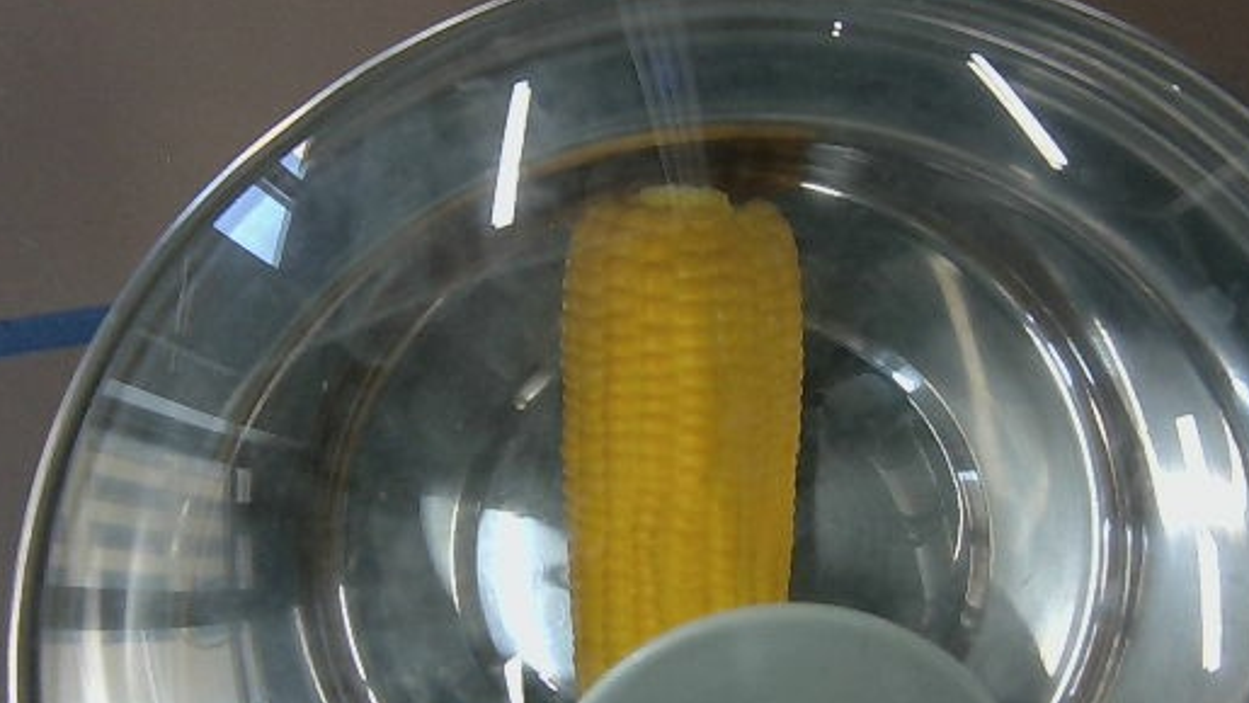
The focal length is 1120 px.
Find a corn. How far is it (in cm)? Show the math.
Position in the image: (680, 282)
Edge pixels: (563, 437), (799, 437)
Apparent size = 799 - 563 = 236 px
Physical size ~ 5.0 cm
Distance from the camera = focal length * physical size / apparent size = 1120 * 5.0 / 236 = 23.7 cm
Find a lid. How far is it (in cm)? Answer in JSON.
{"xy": [1138, 408], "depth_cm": 24.9}
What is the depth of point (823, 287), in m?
0.269
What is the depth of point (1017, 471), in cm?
28.0
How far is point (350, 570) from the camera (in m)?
0.254
